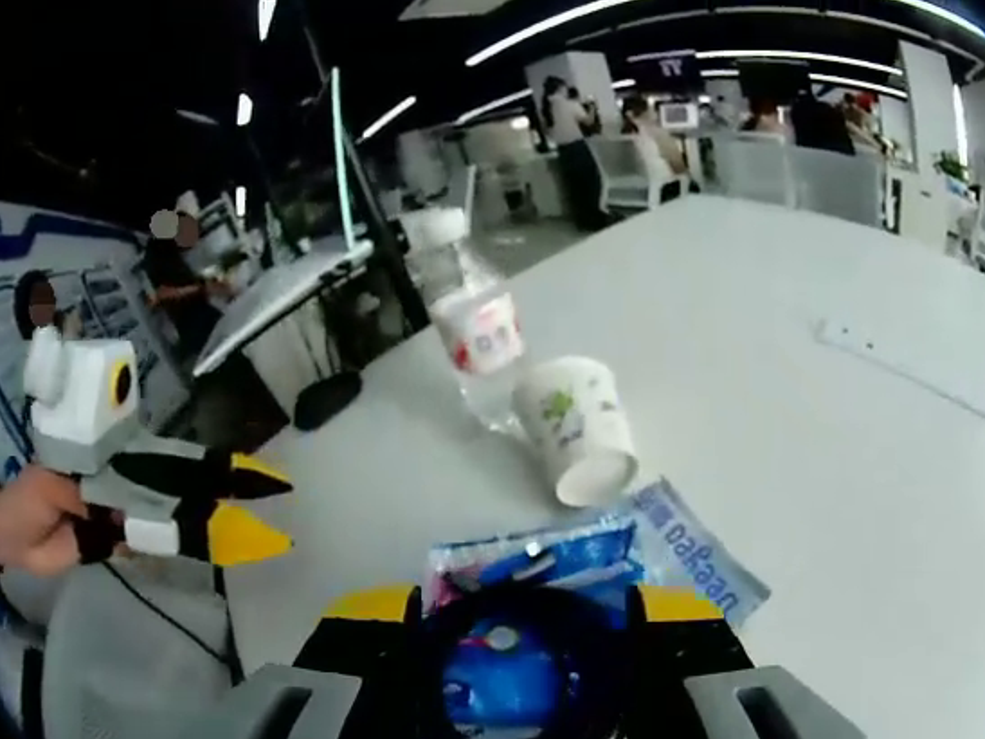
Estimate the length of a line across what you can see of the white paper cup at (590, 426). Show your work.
Actual size: about 5.8 cm
Endpoints: (539, 452), (622, 410)
Size in the image = sqrt((622 - 539)^2 + (452 - 410)^2) = 93 px
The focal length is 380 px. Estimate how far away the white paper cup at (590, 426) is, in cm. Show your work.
Depth = focal length * actual size / size in the image = 380 * 5.8 / 93 = 23.7 cm
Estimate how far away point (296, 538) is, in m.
0.284
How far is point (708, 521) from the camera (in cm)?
20.2
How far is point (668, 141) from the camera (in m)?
1.967
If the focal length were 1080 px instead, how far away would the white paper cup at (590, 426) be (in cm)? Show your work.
Depth = focal length * actual size / size in the image = 1080 * 5.8 / 93 = 67.4 cm
